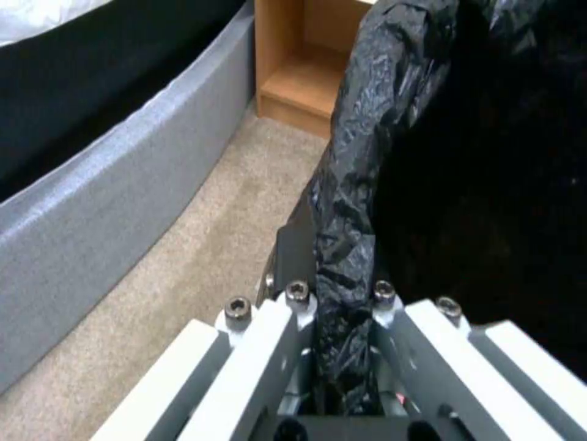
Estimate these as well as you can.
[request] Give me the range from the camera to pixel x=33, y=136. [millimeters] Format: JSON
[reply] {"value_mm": 394}
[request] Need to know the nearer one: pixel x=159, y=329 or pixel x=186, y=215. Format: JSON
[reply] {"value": "pixel x=159, y=329"}
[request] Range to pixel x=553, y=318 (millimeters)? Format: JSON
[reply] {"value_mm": 199}
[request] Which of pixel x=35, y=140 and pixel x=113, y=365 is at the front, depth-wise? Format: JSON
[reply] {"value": "pixel x=35, y=140"}
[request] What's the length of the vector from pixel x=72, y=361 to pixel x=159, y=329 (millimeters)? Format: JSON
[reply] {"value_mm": 129}
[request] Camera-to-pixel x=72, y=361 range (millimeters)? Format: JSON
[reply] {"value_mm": 457}
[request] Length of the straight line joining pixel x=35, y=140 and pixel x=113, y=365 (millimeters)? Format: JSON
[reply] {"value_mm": 267}
